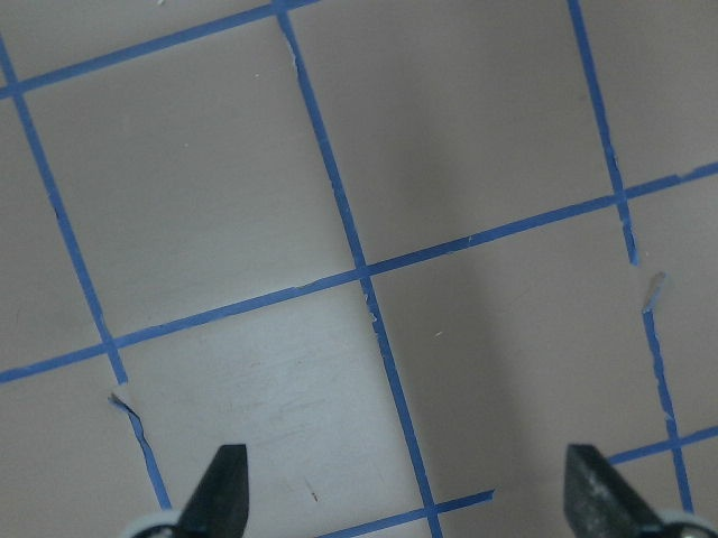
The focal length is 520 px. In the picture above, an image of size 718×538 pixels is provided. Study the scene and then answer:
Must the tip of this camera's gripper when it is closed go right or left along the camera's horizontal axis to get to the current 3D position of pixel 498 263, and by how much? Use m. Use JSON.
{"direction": "right", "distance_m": 0.110}

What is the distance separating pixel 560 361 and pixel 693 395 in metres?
0.131

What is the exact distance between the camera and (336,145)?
1.508 ft

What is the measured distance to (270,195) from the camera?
46.4cm

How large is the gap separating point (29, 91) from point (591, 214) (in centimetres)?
51.1

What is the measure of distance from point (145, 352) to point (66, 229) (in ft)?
0.433

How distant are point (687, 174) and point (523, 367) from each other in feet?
0.743

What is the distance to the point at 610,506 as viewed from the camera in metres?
0.117

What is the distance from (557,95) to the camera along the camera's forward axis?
17.92 inches

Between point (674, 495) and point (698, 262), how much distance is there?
0.738 feet

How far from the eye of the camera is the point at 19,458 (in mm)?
492

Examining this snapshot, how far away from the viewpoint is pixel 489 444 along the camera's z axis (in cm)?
48.9

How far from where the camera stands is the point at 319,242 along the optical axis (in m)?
0.469

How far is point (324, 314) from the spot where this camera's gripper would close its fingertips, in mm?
320

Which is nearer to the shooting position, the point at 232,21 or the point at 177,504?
the point at 232,21

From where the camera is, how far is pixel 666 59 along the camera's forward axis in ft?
1.483

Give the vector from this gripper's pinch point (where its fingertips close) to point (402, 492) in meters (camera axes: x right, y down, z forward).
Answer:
(0.025, 0.156, 0.334)

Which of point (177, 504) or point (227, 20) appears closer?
point (227, 20)

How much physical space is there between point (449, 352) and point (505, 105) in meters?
0.227

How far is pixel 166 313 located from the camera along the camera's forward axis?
476 mm

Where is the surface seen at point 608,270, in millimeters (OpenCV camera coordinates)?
(222, 2, 472)

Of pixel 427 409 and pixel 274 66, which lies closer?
pixel 274 66

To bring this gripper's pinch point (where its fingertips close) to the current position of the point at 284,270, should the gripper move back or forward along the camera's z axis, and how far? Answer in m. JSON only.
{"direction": "forward", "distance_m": 0.311}

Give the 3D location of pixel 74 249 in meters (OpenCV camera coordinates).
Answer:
(-0.263, -0.017, 0.470)

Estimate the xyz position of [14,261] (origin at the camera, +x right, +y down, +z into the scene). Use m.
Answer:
(-0.319, -0.006, 0.471)
